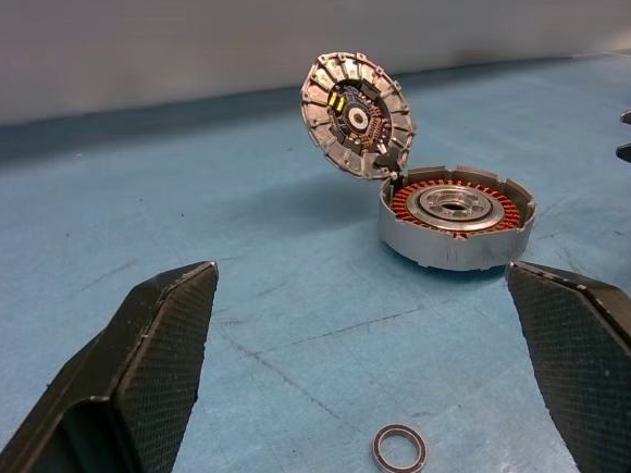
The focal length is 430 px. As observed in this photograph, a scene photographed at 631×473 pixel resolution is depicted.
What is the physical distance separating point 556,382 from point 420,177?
238mm

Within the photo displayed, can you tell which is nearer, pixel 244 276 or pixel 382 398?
pixel 382 398

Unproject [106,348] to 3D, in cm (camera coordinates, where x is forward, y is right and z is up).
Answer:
(6.9, -3.3, -1.8)

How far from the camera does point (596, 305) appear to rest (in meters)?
0.073

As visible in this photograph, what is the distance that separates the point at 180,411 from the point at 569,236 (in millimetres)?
288

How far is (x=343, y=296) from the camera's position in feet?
0.797

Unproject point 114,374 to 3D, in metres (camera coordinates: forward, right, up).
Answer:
(0.064, -0.030, -0.020)

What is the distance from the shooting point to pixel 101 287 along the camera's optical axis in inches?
9.98

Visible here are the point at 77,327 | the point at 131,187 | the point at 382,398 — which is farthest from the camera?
the point at 131,187

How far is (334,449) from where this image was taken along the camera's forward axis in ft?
0.548

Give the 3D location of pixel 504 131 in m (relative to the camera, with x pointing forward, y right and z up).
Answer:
(0.461, 0.204, 0.114)

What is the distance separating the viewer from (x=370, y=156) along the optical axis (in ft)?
0.965

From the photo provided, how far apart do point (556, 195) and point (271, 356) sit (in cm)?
26.5

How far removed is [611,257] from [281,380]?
222 millimetres

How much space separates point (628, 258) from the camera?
0.871ft

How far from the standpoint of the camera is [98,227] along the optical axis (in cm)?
31.0

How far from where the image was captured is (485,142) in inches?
16.97

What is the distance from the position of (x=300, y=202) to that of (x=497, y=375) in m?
0.193

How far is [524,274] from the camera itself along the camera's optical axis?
9.4 cm

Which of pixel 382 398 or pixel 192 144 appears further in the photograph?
pixel 192 144

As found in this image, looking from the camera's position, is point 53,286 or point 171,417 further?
point 53,286

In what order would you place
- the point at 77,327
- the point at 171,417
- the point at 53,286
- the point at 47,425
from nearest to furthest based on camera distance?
the point at 47,425 → the point at 171,417 → the point at 77,327 → the point at 53,286

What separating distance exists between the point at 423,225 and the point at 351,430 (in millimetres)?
126
